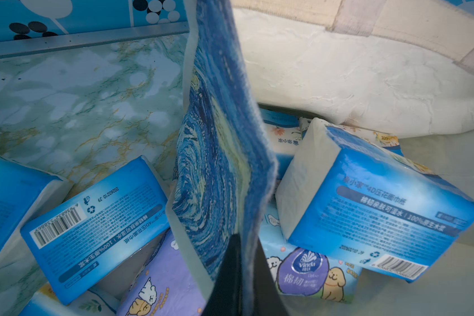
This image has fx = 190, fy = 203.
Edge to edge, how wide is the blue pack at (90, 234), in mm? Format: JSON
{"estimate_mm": 86}
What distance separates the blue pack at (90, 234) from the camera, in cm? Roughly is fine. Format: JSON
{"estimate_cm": 20}
